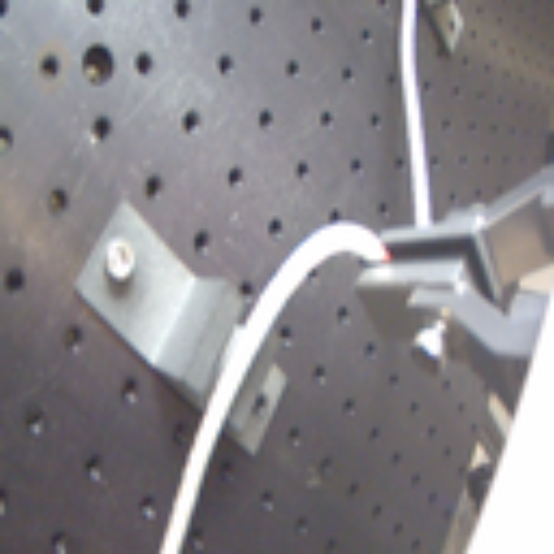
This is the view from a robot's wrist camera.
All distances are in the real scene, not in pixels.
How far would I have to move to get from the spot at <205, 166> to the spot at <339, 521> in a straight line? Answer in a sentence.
As the crow flies, the spot at <205, 166> to the spot at <339, 521> is 14.5 cm.

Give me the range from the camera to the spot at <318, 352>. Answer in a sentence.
The picture puts the spot at <318, 352> at a depth of 20.5 cm.

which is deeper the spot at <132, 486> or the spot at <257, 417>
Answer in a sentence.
Of the spot at <132, 486> and the spot at <257, 417>, the camera is farther from the spot at <257, 417>.

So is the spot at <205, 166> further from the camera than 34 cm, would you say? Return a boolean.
false

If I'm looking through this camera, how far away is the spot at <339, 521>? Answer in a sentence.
From the lens, the spot at <339, 521> is about 21.6 cm away.

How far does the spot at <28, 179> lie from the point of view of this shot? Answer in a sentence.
From the viewpoint of this photo, the spot at <28, 179> is 13.0 cm away.

